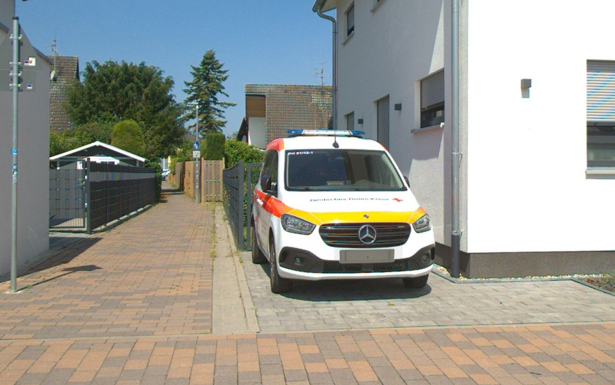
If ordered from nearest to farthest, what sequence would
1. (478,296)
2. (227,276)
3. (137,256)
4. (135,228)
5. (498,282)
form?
(478,296) → (498,282) → (227,276) → (137,256) → (135,228)

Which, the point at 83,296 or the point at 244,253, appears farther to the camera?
the point at 244,253

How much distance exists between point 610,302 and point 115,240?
10.3 m

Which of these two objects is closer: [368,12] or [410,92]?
[410,92]

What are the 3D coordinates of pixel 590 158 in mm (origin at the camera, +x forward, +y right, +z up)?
(9256, 3666, 423)

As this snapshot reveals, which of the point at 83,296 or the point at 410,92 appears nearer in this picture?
the point at 83,296

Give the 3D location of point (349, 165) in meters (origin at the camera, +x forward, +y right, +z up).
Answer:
(10.06, 0.58, 0.36)

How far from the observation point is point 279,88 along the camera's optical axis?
60627 millimetres

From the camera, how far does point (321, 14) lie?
20.3 meters

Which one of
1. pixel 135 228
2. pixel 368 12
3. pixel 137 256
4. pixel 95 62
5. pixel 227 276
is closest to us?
pixel 227 276

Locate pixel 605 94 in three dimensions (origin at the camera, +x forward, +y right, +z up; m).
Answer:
(9.38, 3.93, 1.23)

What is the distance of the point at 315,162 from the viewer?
1117 centimetres

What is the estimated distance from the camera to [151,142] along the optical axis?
37.6 metres

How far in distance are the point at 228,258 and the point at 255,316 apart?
17.5 feet

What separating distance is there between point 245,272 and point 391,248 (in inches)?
111

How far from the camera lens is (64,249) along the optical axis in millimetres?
13063

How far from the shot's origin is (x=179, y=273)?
1016 centimetres

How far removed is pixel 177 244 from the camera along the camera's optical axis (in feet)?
47.7

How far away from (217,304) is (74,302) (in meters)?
1.50

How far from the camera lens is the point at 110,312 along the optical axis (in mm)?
7319

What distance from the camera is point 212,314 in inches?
282

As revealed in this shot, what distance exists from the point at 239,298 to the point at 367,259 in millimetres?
1567

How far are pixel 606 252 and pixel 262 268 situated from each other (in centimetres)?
464
